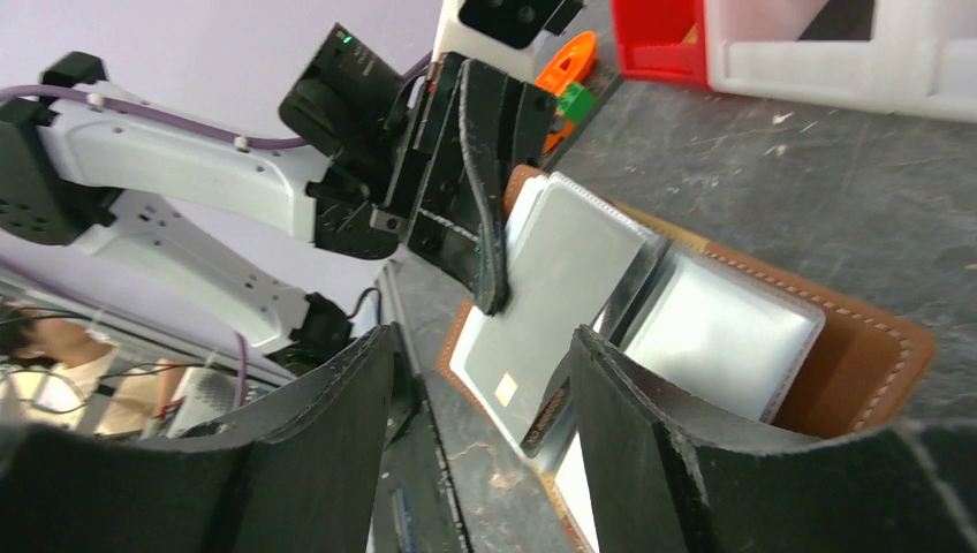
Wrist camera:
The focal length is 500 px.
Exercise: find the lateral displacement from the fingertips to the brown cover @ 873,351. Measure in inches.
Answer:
For the fingers to line up with the brown cover @ 873,351, the hand should shift 3.4in right.
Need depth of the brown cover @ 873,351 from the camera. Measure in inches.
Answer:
The distance from the camera to the brown cover @ 873,351 is 4.3in.
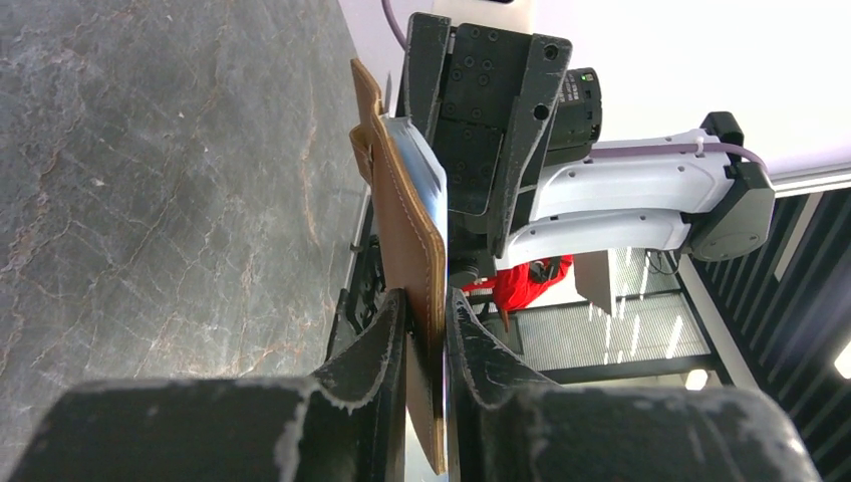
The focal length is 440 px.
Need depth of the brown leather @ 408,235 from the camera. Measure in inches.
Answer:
The distance from the camera to the brown leather @ 408,235 is 4.5in.
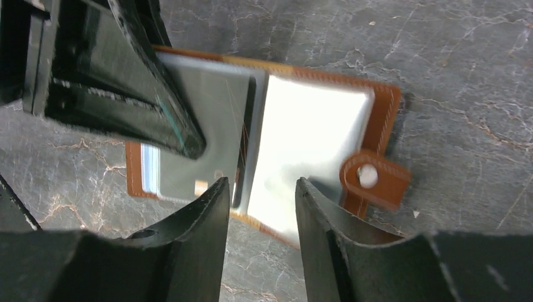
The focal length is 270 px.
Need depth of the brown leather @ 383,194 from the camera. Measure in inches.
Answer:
The distance from the camera to the brown leather @ 383,194 is 5.1in.
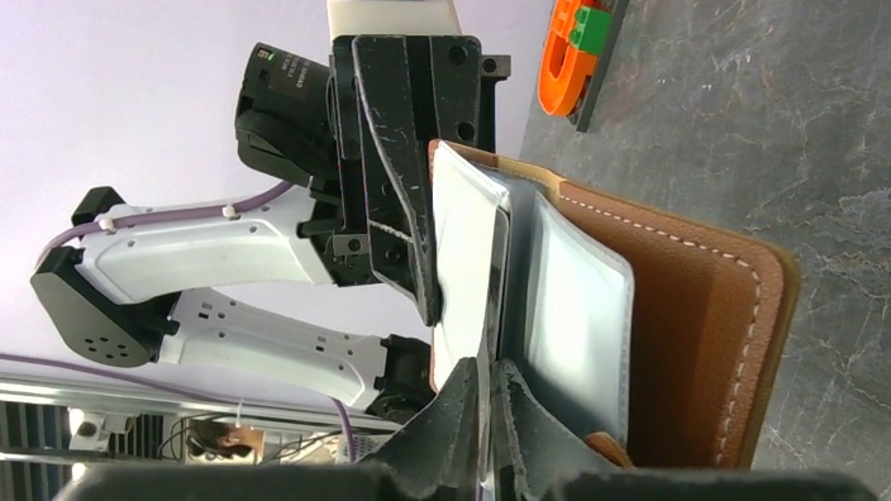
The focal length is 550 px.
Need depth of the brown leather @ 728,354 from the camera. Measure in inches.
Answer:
The distance from the camera to the brown leather @ 728,354 is 3.5in.
